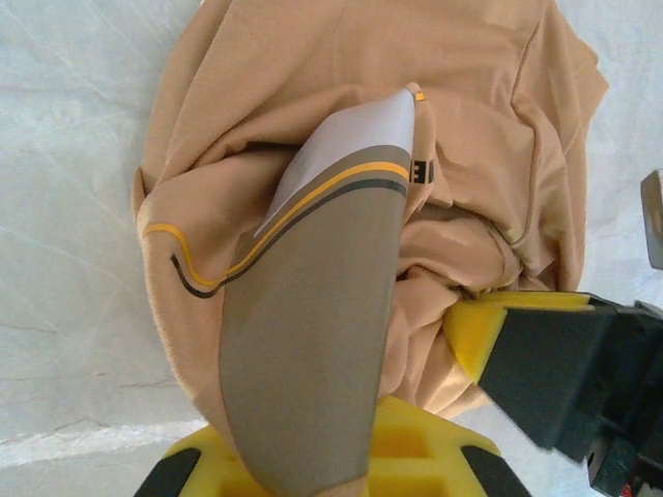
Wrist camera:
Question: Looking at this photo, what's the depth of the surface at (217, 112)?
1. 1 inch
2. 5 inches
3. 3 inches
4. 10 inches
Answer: 2

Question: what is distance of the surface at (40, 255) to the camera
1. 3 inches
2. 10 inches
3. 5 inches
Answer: 3

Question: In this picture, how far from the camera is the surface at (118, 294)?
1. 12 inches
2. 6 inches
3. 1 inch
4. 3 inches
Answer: 2

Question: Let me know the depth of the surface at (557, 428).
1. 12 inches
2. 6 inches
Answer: 2

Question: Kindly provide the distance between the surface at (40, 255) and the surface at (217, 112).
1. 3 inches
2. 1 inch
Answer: 1

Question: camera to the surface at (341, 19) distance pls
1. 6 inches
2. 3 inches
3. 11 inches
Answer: 1

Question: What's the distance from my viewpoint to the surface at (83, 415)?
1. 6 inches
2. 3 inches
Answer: 1

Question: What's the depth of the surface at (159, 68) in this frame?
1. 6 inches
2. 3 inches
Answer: 1

